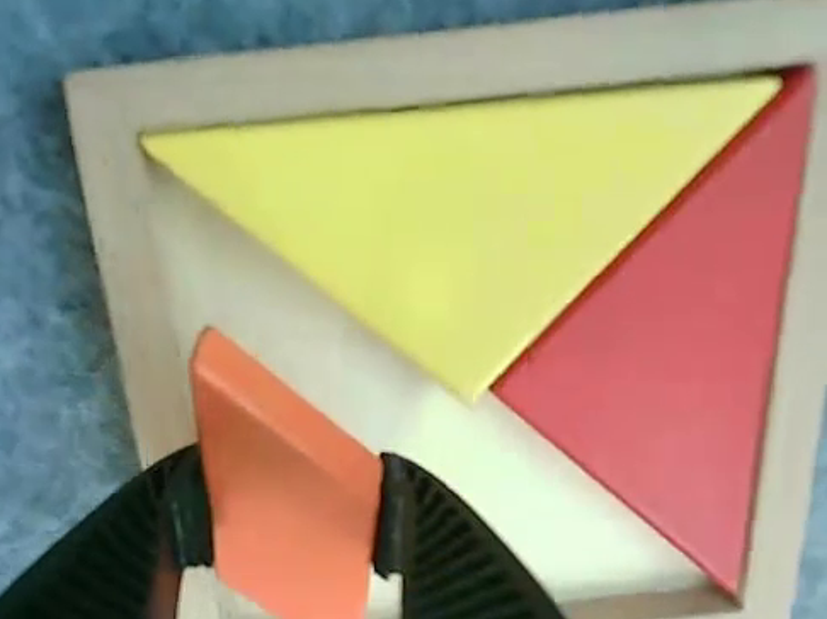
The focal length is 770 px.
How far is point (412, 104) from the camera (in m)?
0.112
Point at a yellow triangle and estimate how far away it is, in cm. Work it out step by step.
Pixel: (453, 237)
Opposite edges: (460, 104), (487, 387)
Size in the image = √((487 - 460)² + (387 - 104)²) = 284 px
Real size ≈ 4.6 cm
Depth = focal length · real size / size in the image = 770 · 4.6 / 284 = 12.5 cm
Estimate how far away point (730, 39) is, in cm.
11.2
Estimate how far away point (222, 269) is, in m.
0.126
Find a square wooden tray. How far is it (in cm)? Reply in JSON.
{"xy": [106, 259], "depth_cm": 11.8}
